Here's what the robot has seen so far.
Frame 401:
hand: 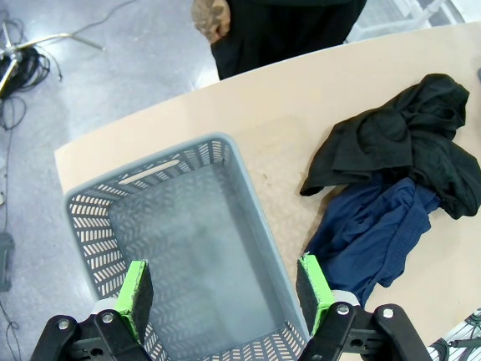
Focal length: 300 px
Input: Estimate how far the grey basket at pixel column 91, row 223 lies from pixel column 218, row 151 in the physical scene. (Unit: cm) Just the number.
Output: 19.9
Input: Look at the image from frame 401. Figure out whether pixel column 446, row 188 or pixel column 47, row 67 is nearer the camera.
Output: pixel column 446, row 188
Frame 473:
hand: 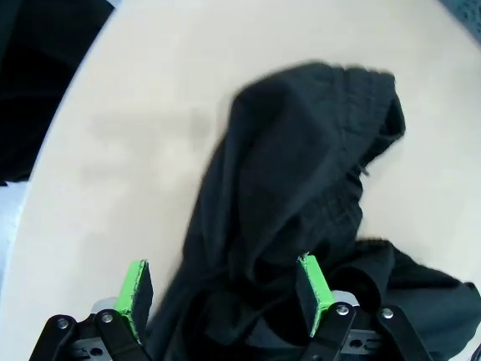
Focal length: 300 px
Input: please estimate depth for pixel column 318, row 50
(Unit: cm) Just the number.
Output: 20.3
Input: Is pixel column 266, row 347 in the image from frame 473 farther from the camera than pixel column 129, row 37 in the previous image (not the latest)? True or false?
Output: False
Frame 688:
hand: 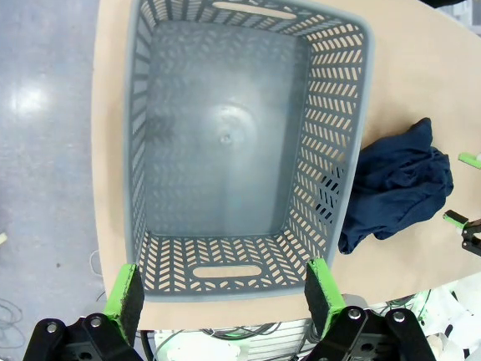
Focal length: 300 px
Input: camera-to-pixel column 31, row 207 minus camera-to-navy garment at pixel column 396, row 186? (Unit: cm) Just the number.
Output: 79.3
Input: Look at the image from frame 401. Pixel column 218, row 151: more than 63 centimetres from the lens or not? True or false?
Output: False
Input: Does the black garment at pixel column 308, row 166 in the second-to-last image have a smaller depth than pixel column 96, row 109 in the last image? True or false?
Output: True
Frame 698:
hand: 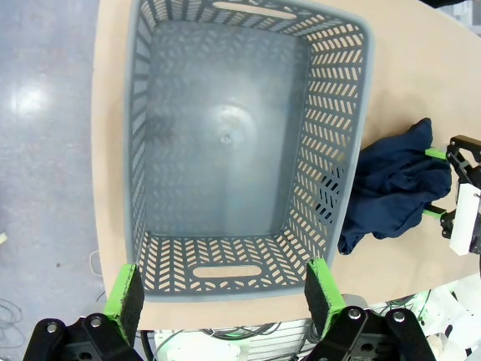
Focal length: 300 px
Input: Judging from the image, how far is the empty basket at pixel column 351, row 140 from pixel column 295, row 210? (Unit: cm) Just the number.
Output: 15.3
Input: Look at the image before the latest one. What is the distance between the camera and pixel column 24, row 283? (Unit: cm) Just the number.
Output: 126.2
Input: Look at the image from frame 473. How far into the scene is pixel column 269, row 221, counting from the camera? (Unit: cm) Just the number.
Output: 14.5
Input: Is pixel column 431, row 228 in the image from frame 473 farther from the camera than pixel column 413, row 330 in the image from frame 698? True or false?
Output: True
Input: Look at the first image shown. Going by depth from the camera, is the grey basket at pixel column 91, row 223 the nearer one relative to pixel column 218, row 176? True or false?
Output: True
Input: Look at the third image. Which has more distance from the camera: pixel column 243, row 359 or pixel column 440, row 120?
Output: pixel column 243, row 359
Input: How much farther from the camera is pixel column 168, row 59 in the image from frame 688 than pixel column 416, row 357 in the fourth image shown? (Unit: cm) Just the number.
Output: 25.9
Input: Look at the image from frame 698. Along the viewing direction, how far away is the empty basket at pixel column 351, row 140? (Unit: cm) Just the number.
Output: 29.0
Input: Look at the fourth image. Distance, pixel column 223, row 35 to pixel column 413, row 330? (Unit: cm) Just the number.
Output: 34.6
